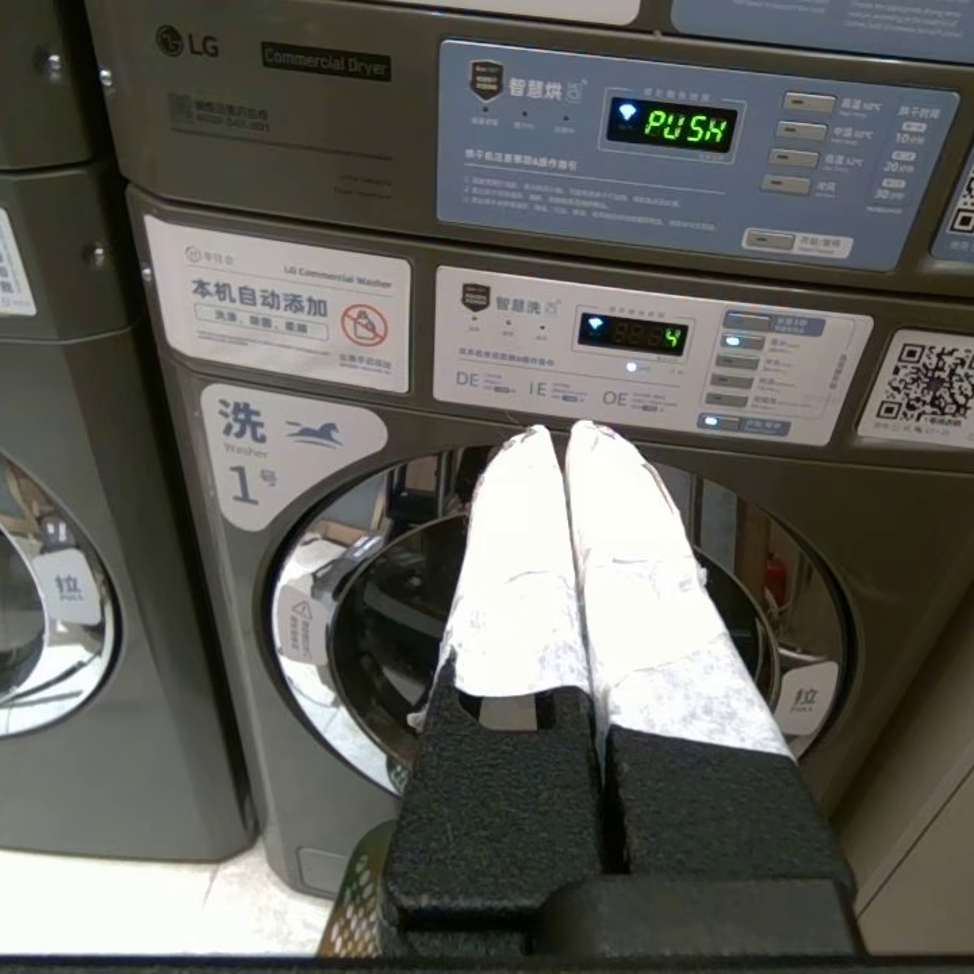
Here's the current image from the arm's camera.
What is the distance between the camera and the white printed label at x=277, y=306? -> 61.2cm
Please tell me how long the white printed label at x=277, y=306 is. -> 18.5cm
